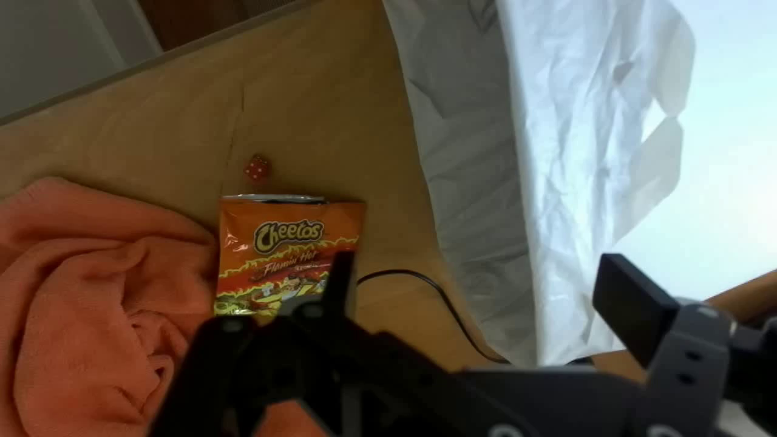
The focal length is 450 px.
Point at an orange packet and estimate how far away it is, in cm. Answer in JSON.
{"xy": [288, 252], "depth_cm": 38.3}
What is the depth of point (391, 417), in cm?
8.4
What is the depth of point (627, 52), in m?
0.172
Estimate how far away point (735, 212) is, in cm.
40.5
